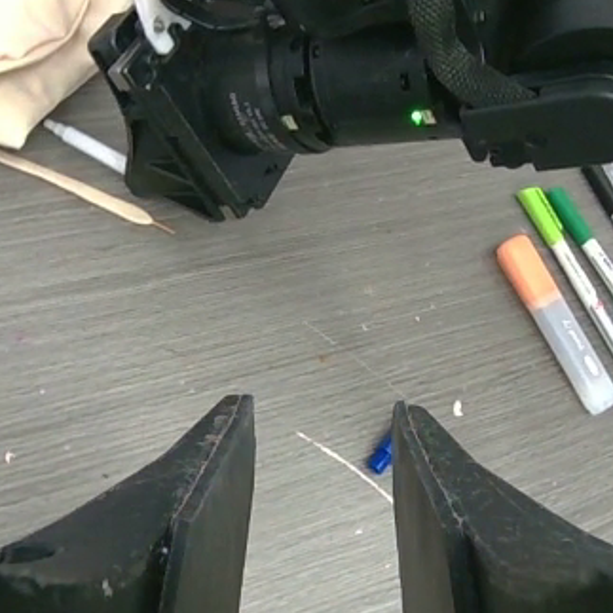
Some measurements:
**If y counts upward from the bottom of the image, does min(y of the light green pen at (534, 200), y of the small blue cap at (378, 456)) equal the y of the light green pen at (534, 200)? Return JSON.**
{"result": "no"}

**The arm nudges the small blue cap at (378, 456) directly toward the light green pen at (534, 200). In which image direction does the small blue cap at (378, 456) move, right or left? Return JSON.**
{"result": "right"}

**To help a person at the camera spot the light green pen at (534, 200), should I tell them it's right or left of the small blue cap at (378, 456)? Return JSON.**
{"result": "right"}

